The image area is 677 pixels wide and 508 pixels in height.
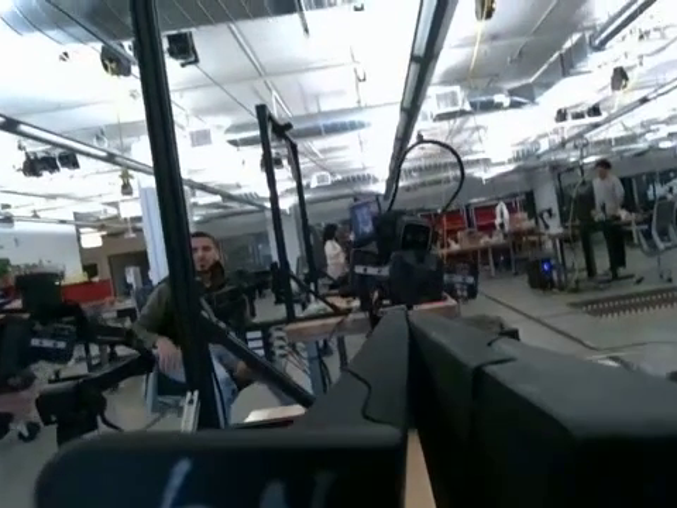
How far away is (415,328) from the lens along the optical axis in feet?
0.308

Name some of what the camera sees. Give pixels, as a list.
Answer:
- person (209, 285)

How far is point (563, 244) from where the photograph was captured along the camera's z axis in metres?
5.136

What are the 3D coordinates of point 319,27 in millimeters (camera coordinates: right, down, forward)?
(-141, -1728, 3483)

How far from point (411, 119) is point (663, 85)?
3.021 meters

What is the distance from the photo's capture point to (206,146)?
16.185 feet

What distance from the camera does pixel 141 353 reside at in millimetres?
920

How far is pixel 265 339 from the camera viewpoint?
2147 millimetres

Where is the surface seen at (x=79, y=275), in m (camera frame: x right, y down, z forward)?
(-2.648, 0.225, 4.847)

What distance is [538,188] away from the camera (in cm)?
519.3

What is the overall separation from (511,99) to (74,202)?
4.882 m

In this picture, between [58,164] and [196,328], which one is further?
[58,164]

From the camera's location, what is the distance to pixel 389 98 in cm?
496.9

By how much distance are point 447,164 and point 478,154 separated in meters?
0.702

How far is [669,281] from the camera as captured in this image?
4892 mm

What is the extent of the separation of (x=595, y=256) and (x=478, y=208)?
1.453m

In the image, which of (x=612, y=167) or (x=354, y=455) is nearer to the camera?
(x=354, y=455)

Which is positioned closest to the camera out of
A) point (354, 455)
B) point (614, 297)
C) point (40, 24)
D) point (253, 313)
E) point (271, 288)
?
point (354, 455)
